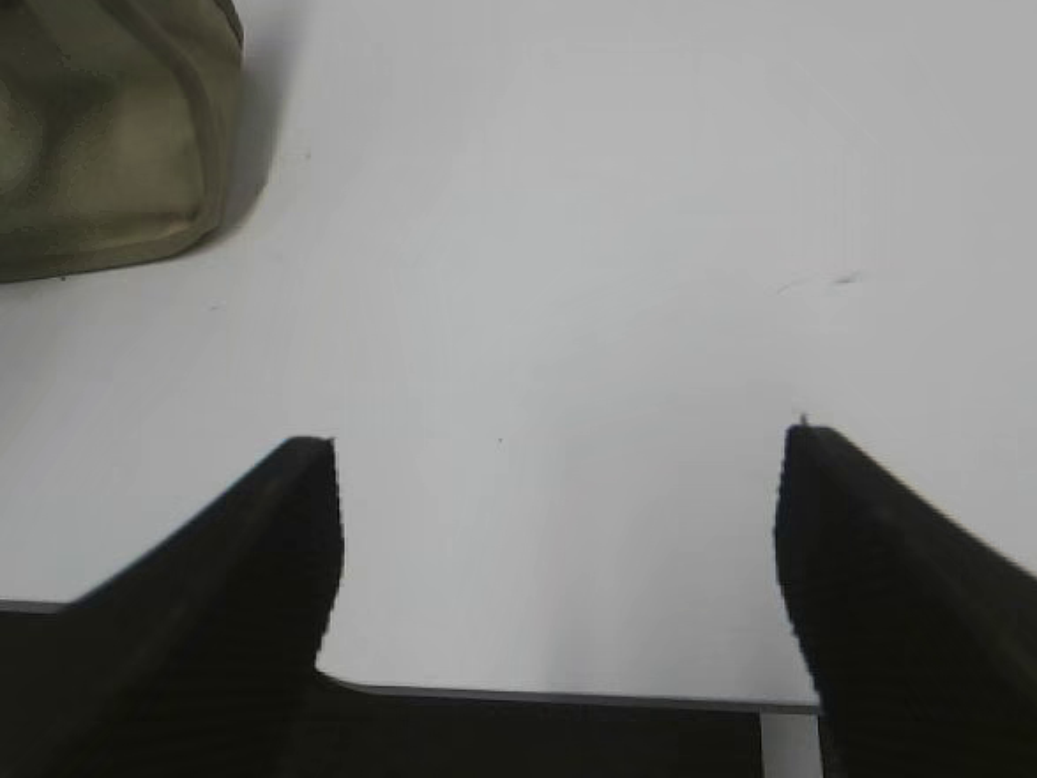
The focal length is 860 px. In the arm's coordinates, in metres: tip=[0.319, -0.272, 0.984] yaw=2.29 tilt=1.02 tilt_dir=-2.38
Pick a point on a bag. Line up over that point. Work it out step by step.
Bag: pixel (119, 22)
Where the gripper would land: (605, 742)
Offset right in the image ≈ -0.176 m
Offset up in the image ≈ 0.246 m
Image right, in the arm's axes = (cos(yaw), sin(yaw)) = (cos(2.29), sin(2.29)) = (-0.659, 0.752)
Image up, in the arm's axes = (-sin(yaw), cos(yaw)) = (-0.752, -0.659)
Move = offset right × image right + offset up × image up = -0.176 × (-0.659, 0.752) + 0.246 × (-0.752, -0.659) = (-0.069, -0.294) m
Target = tip + move = (0.319, -0.272) + (-0.069, -0.294) = (0.250, -0.566) m
Distance to move = √((-0.069)² + (-0.294)²) = 0.302 m
Already lined up (within 0.02 m)? 0.302 ≥ 0.02, so no
